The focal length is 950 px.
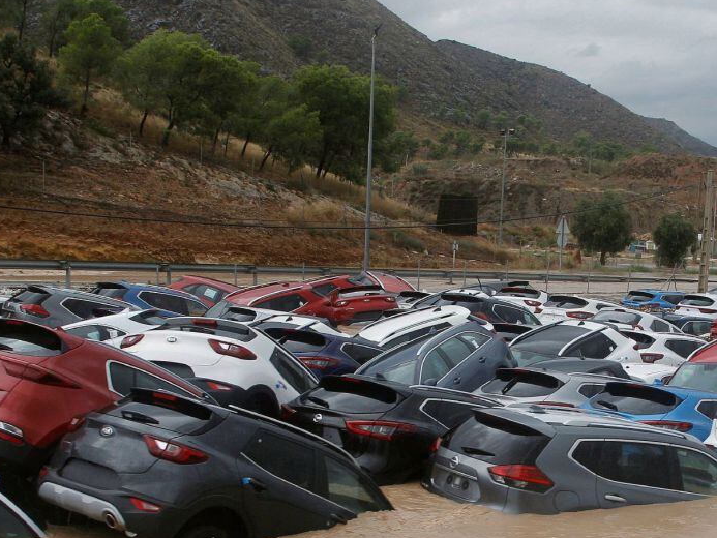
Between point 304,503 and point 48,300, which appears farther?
point 48,300

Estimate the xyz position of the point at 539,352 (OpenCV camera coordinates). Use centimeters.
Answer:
(305, 140, 1601)

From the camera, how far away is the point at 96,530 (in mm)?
6753

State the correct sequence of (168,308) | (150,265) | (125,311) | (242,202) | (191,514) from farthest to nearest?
(242,202)
(150,265)
(168,308)
(125,311)
(191,514)

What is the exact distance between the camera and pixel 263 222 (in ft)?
167

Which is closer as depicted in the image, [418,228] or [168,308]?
[168,308]

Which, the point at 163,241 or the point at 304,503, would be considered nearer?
the point at 304,503

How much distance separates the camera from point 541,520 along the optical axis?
7.77m

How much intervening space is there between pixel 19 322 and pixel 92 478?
219 cm

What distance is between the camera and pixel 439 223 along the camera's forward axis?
198ft

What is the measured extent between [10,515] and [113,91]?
59799 mm

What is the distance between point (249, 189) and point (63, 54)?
46.5 feet

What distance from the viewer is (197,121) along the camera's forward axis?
192ft

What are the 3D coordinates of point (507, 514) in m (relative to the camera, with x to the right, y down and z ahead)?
(1.23, 2.03, 7.85)

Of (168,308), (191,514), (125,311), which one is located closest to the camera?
(191,514)

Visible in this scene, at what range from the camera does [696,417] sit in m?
11.7

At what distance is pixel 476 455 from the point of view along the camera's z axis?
822 centimetres

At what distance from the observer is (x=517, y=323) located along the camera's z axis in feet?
67.4

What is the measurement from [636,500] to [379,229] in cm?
4583

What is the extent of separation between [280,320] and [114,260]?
27.4 meters

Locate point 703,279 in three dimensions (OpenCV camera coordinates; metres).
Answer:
(14.21, 0.45, 39.43)

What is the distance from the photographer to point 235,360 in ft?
33.9

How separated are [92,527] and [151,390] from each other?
106 cm
